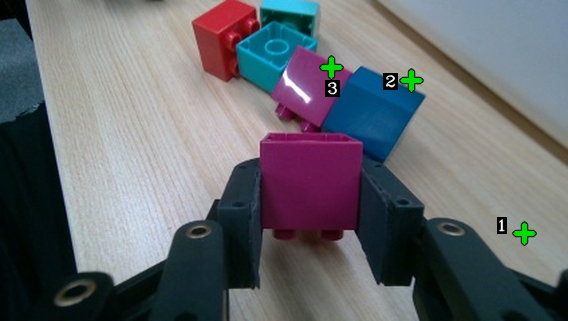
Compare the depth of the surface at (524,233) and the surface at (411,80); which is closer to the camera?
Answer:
surface at (524,233)
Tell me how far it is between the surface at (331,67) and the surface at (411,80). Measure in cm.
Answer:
6.9
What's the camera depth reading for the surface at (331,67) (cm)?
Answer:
13.2
